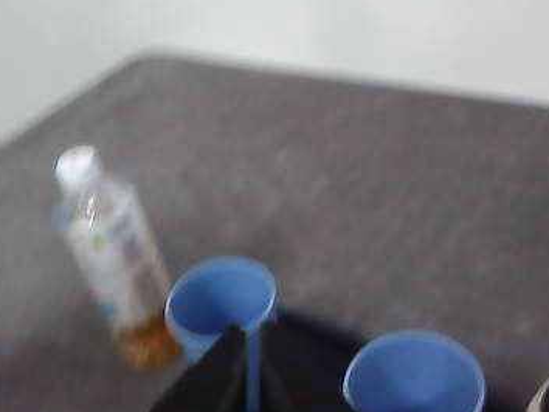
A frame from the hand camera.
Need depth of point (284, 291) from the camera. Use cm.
66.3 centimetres
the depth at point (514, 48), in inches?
31.9 inches
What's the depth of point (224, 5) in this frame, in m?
0.999 metres
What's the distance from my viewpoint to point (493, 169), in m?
0.749 metres
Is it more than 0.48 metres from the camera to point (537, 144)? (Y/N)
Y
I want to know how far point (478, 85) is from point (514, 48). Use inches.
2.7 inches
